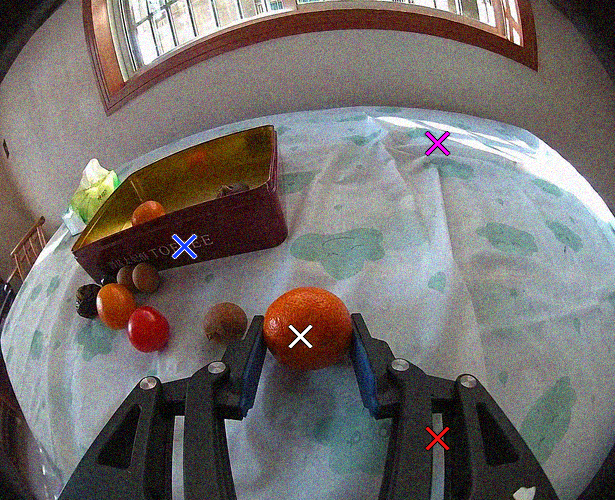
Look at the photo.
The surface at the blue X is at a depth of 17 cm.
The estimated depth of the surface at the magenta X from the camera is 28 cm.
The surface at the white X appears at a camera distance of 10 cm.
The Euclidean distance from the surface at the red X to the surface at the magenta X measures 36 cm.
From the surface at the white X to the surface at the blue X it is 13 cm.
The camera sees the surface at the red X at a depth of 8 cm.
